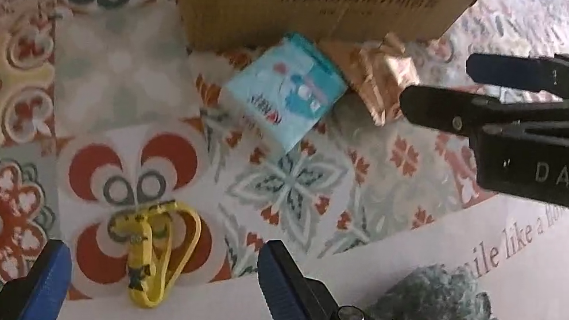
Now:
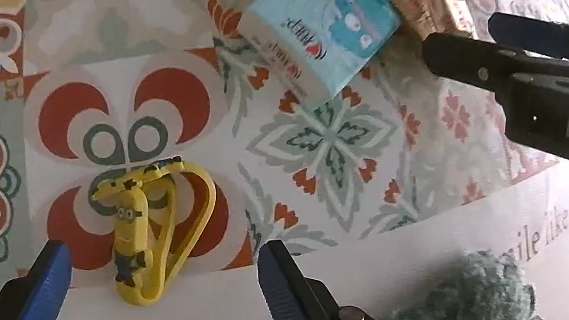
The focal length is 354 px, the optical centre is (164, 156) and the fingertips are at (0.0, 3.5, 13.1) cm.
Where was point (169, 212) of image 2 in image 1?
[167, 240]
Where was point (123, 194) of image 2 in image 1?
[134, 225]
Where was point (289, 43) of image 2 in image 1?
[253, 113]
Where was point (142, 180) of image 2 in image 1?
[147, 215]
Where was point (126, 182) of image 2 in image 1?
[136, 217]
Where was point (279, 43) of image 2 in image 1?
[246, 114]
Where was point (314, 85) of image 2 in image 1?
[273, 144]
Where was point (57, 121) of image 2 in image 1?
[83, 173]
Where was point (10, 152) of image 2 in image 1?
[46, 196]
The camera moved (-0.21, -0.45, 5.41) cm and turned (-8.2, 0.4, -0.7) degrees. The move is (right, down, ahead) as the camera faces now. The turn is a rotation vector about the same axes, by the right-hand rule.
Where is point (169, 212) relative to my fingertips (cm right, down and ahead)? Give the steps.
Match in image 1: (167, 240)
Lens distortion: small
With the camera's turn undone = (167, 240) rotated by (8.2, -0.4, 0.7) degrees = (164, 188)
Shift in y = 188 − 212 = -24 px
Pixels from centre = 188 − 156 = 32 px
Depth = (focal length × move down − pixels from centre × move ahead) ÷ shift = (354 × (-0.45) − 32 × 5.41) ÷ (-24) = (-159.3 − 173.12) ÷ (-24) = -332.42 ÷ (-24) = 13.9 cm
Right of the camera = (x − centre x) × depth ÷ focal length = (169 − 164) × 13.9 ÷ 354 = 0.2 cm
Down from the camera = (y − centre y) × depth ÷ focal length = (212 − 156) × 13.9 ÷ 354 = 2.2 cm
Offset = (right, down, depth) − fingertips = (0.2, 2.2, 13.9) − (0.0, 3.5, 13.1) = (0.2, -1.3, 0.8) cm
Would the fingertips close on that exact spot? maybe
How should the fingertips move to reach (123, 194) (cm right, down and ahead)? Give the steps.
Match in image 1: (134, 225)
Lens distortion: small
With the camera's turn undone = (134, 225) rotated by (8.2, -0.4, 0.7) degrees = (132, 173)
Shift in y = 173 − 194 = -21 px
Pixels from centre = 173 − 156 = 17 px
Depth = (focal length × move down − pixels from centre × move ahead) ÷ shift = (354 × (-0.45) − 17 × 5.41) ÷ (-21) = (-159.3 − 91.97) ÷ (-21) = -251.27 ÷ (-21) = 12.0 cm
Right of the camera = (x − centre x) × depth ÷ focal length = (123 − 164) × 12.0 ÷ 354 = -1.4 cm
Down from the camera = (y − centre y) × depth ÷ focal length = (194 − 156) × 12.0 ÷ 354 = 1.3 cm
Offset = (right, down, depth) − fingertips = (-1.4, 1.3, 12.0) − (0.0, 3.5, 13.1) = (-1.4, -2.2, -1.1) cm
Would the fingertips close on that exact spot? no
